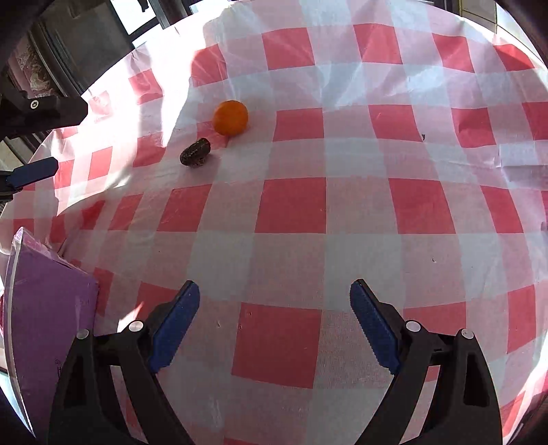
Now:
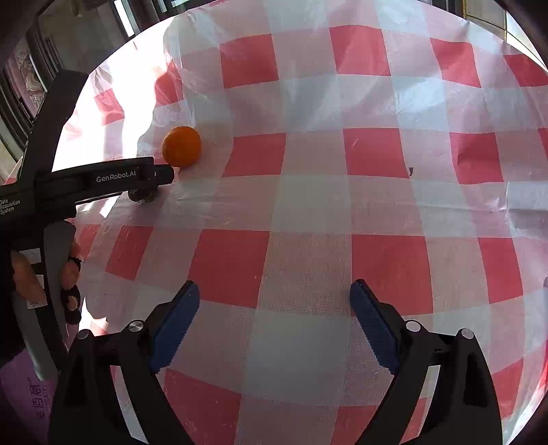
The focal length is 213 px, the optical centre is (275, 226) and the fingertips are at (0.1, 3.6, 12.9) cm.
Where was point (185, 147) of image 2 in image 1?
[234, 118]
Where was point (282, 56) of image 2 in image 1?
[315, 46]
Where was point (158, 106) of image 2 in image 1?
[201, 85]
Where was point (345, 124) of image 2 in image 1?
[369, 101]
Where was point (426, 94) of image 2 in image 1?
[431, 78]
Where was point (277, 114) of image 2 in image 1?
[313, 92]
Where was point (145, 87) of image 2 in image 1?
[188, 68]
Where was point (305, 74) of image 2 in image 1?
[336, 60]
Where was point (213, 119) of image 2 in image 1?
[257, 95]
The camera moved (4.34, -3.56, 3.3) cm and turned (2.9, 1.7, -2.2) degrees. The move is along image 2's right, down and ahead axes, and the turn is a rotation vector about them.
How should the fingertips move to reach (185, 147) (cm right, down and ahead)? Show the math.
In image 1: (234, 118)
Lens distortion: too large to triangulate
Depth by eye ~ 19.8 cm
Right of the camera ~ -9.4 cm
Down from the camera ~ -8.3 cm
From the fingertips = (right, down, depth) - fingertips = (-9.4, -8.3, 19.8) - (0.1, 3.6, 12.9) = (-9.5, -11.9, 6.9) cm
Would closing now pinch that exact spot? no
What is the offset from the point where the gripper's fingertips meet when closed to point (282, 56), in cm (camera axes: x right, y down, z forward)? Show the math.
In image 1: (315, 46)
Lens distortion: too large to triangulate
Depth by eye ~ 15.6 cm
Right of the camera ~ 0.6 cm
Down from the camera ~ -16.3 cm
From the fingertips = (right, down, depth) - fingertips = (0.6, -16.3, 15.6) - (0.1, 3.6, 12.9) = (0.5, -19.9, 2.7) cm
Would closing now pinch that exact spot? no
